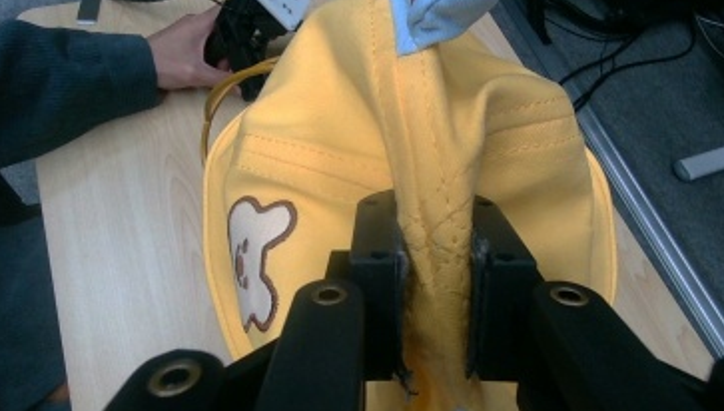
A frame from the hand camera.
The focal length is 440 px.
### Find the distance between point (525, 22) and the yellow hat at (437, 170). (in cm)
About 164.0 centimetres, straight-line.

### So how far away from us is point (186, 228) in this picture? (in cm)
Close to 45.1 centimetres.

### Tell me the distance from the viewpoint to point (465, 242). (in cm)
Estimated at 8.8 centimetres.

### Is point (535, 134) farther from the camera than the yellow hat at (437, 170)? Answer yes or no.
yes

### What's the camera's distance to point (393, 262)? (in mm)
Roughly 77 millimetres from the viewpoint.

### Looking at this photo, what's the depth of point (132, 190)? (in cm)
Looks like 46.1 centimetres.

